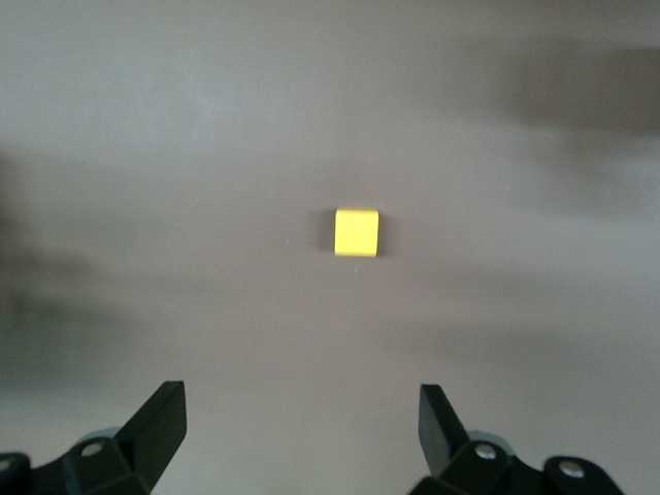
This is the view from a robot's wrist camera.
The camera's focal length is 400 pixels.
**In this photo, does the block @ <357, 232> lie less than 100cm from the point the shot was taken from?
(A) Yes (B) No**
A

**In this photo, does pixel <43, 223> lie less than 30cm from the point the shot was taken from?
(A) No (B) Yes**
A

**In this photo, does pixel <237, 339> lie less than 24cm from the point the shot was taken from?
(A) No (B) Yes**
A

**In this photo, does pixel <398, 322> lie less than 70cm from the point the shot was taken from?
(A) No (B) Yes**
B

**In this photo, does pixel <594, 361> lie less than 100cm from the point the shot was taken from?
(A) Yes (B) No**
A

**In this photo, does pixel <295, 246> lie less than 30cm from the point the shot was taken from?
(A) No (B) Yes**
A

**Find the depth of pixel <425, 418>.
(A) 67.8cm (B) 31.0cm (C) 14.2cm**
C

**Is the separation between pixel <53, 74> and the camera under 20cm?
(A) Yes (B) No**
B

